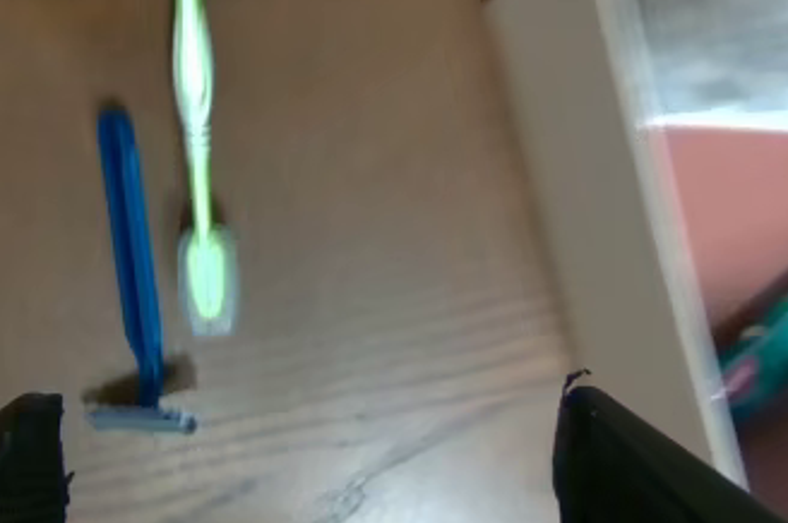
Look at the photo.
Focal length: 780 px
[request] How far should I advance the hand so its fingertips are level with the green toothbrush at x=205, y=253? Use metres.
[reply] approximately 0.168 m
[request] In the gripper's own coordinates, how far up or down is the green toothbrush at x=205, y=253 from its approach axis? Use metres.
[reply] down by 0.084 m
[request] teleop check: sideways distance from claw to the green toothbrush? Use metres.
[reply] left by 0.032 m
